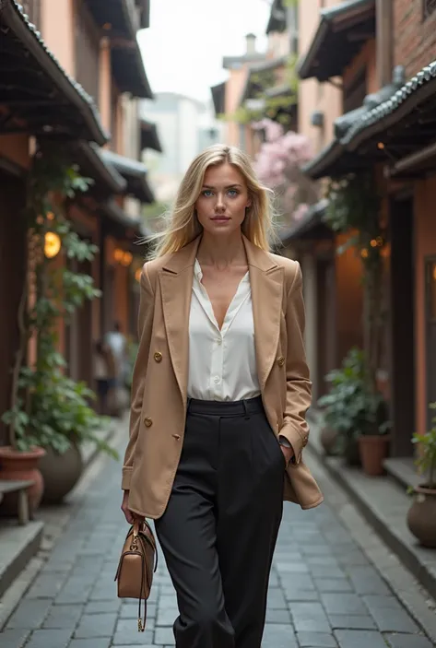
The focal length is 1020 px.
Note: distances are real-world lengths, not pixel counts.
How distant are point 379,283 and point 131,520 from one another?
769cm

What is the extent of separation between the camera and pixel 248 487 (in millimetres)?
3473

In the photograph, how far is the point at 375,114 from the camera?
7187mm

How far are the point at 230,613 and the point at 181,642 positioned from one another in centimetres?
36

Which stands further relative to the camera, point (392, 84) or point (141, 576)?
point (392, 84)

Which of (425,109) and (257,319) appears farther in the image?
(425,109)

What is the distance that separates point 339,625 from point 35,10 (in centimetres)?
706

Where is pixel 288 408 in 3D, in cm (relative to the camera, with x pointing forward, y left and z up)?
(363, -25, -30)

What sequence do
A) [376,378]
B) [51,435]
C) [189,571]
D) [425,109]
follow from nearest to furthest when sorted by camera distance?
[189,571] → [425,109] → [51,435] → [376,378]

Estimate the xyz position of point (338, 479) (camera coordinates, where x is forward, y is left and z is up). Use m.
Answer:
(10.71, -1.27, -1.63)

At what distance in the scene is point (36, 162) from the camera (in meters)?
9.02

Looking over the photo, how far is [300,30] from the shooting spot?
20234mm

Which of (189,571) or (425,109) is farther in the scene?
(425,109)

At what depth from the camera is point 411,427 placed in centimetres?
1028

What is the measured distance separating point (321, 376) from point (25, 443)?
10.2 metres

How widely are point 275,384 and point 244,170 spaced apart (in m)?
0.76

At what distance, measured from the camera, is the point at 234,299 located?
11.8 ft

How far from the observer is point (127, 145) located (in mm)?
23704

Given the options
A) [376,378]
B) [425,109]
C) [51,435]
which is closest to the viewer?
[425,109]

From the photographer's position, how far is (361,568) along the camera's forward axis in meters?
7.03

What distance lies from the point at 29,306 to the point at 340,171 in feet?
11.9

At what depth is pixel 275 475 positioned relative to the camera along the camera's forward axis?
3504 millimetres

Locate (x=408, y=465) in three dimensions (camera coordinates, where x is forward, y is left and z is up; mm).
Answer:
(9859, -1843, -1362)
